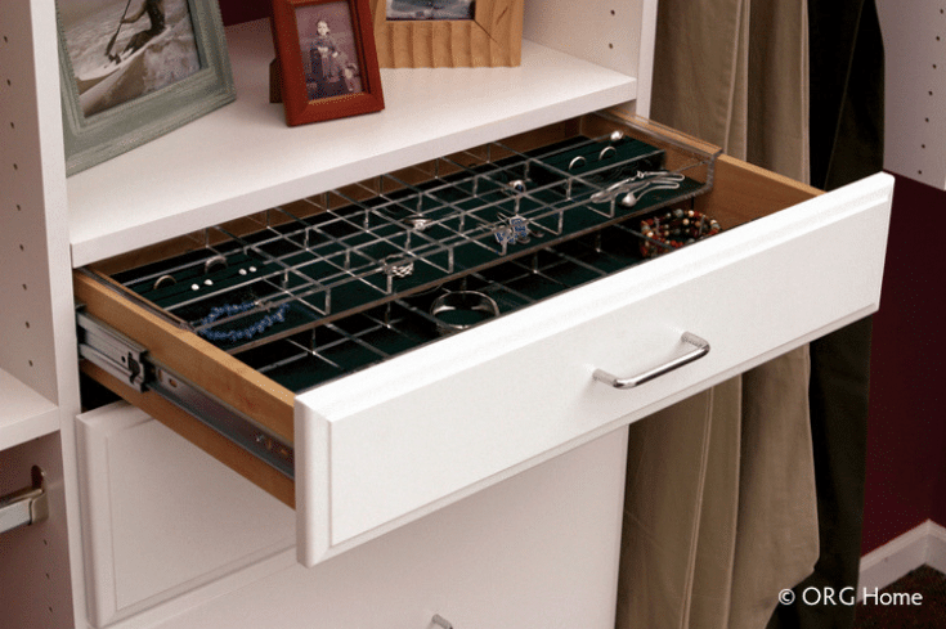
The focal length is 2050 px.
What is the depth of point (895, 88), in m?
2.252
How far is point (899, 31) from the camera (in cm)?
222.6
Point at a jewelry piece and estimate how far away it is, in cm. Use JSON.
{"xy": [245, 331], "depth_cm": 163.2}
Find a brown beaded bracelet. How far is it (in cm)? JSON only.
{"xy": [675, 230], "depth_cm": 190.2}
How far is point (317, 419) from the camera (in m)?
1.437
